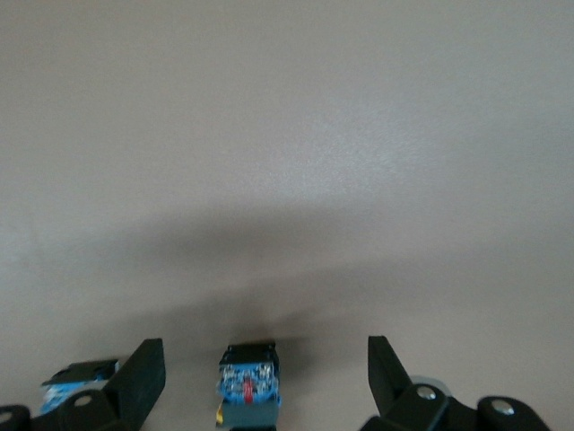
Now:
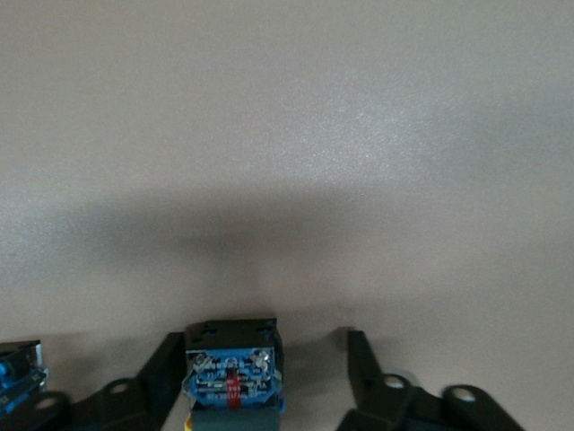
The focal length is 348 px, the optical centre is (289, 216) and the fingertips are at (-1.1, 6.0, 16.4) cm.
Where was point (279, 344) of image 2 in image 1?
[276, 360]
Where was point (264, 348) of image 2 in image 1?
[267, 363]
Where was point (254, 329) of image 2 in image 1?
[260, 350]
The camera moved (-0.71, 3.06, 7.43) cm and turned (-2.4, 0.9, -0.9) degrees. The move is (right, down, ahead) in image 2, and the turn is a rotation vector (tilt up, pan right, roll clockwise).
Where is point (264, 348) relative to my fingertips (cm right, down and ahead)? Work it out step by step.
Same point in image 1: (267, 363)
Lens distortion: small
Without the rotation = (267, 363) rotated by (2.4, -0.9, 0.9) degrees = (260, 346)
Shift in x = 260 - 264 = -4 px, too small to triangulate
Depth by eye ≈ 13.1 cm
Right of the camera = (x - centre x) * depth / focal length = (264 - 289) * 13.1 / 348 = -0.9 cm
Down from the camera = (y - centre y) * depth / focal length = (348 - 216) * 13.1 / 348 = 5.0 cm
From the fingertips = (right, down, depth) - fingertips = (-0.9, 5.0, 13.1) - (-1.1, 6.0, 16.4) = (0.2, -1.0, -3.3) cm
Between the fingers? maybe
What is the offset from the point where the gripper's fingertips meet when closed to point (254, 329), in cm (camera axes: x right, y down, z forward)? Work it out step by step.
Same point in image 1: (260, 350)
Lens distortion: small
Without the rotation = (260, 350) rotated by (2.4, -0.9, 0.9) degrees = (253, 333)
Shift in y = 333 - 329 = 4 px, too small to triangulate
Depth by eye ≈ 14.5 cm
Right of the camera = (x - centre x) * depth / focal length = (254 - 289) * 14.5 / 348 = -1.5 cm
Down from the camera = (y - centre y) * depth / focal length = (329 - 216) * 14.5 / 348 = 4.7 cm
From the fingertips = (right, down, depth) - fingertips = (-1.5, 4.7, 14.5) - (-1.1, 6.0, 16.4) = (-0.4, -1.3, -1.9) cm
Between the fingers? maybe
